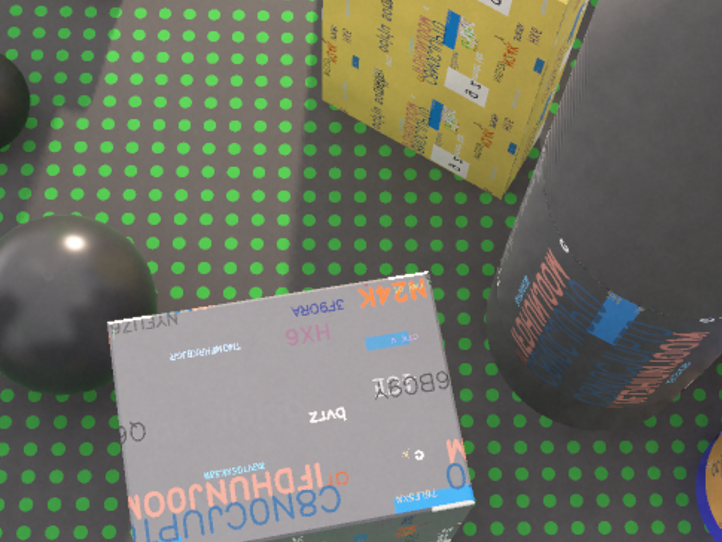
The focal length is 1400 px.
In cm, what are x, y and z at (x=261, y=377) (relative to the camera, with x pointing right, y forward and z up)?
(-2.7, 37.7, -2.8)

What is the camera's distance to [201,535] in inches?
14.31

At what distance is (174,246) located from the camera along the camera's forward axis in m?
0.568

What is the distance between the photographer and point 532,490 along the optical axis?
541 millimetres

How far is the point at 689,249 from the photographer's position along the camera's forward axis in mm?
353

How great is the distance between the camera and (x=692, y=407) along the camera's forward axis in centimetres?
55.3

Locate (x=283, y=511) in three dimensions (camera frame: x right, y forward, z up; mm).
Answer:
(-20, 366, -62)

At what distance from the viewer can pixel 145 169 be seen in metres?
0.578

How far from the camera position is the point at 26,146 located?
0.580m

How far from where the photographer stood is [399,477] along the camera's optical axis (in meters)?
0.369

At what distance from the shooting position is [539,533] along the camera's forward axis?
0.536 metres

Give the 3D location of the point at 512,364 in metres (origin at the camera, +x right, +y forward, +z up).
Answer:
(0.058, 0.531, -0.035)
